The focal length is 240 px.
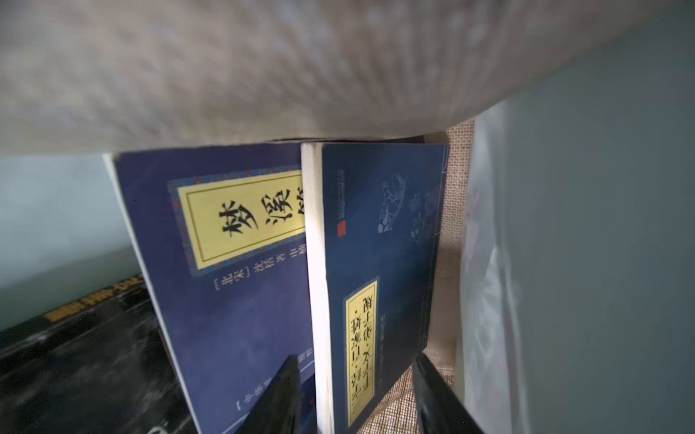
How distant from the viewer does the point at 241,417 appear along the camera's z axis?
117mm

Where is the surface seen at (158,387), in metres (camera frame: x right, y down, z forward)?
(-0.091, 0.074, 0.116)

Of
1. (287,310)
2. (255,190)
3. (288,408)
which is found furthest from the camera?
(287,310)

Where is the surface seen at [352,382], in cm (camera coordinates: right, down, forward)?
(0.2, 9.5, 15.5)

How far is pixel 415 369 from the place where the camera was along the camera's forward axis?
0.292 feet

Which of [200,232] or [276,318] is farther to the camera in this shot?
[276,318]

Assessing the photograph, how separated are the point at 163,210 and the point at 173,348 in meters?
0.049

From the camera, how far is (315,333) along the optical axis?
0.446 ft

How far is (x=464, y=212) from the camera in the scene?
0.613 ft

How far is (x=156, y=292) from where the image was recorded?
0.085 m

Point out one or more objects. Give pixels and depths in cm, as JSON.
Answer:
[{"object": "dark blue book", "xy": [380, 263], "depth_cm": 15.4}]

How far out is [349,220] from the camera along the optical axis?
0.127m

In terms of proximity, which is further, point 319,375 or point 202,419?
point 319,375

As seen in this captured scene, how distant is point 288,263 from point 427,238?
11.8 cm

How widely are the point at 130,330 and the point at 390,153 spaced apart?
148 millimetres

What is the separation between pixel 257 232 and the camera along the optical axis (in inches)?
4.17

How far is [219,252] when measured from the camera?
0.097 metres

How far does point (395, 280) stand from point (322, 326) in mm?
63
